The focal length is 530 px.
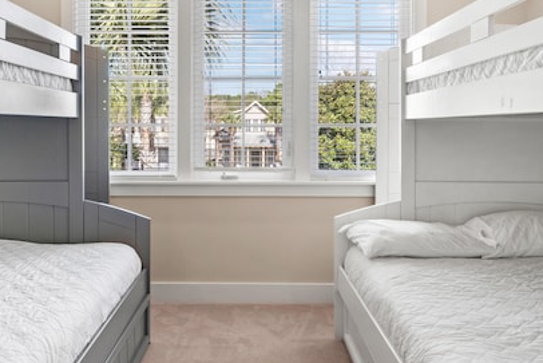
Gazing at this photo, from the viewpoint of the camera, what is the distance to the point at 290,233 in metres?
3.44

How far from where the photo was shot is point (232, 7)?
11.1ft

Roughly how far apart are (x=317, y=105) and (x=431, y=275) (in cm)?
160

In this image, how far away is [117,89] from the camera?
3382mm

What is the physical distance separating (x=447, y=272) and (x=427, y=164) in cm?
75

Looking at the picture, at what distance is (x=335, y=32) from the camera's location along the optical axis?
11.2ft

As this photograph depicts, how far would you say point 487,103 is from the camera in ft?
6.01

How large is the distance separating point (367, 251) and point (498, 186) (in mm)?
869

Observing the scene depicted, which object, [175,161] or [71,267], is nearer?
[71,267]

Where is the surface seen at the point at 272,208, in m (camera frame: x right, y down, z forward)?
(0.00, 0.17, 3.42)

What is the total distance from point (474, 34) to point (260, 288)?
78.8 inches

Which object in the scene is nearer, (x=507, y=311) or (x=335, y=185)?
(x=507, y=311)

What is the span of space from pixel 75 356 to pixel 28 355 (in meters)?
0.26

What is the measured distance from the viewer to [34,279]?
1.94m

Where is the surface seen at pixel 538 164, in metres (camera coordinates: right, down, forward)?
(1.35, -0.09, 2.77)

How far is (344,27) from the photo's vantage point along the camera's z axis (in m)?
3.41

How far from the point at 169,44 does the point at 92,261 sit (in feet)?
5.51

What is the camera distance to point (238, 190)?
338 cm

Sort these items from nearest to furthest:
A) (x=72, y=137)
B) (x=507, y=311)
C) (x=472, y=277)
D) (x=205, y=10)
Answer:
(x=507, y=311) → (x=472, y=277) → (x=72, y=137) → (x=205, y=10)

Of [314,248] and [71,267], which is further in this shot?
[314,248]

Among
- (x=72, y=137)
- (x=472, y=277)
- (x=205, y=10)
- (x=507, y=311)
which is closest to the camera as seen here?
(x=507, y=311)

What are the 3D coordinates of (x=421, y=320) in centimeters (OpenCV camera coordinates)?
(45, 41, 164)

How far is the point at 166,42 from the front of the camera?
133 inches
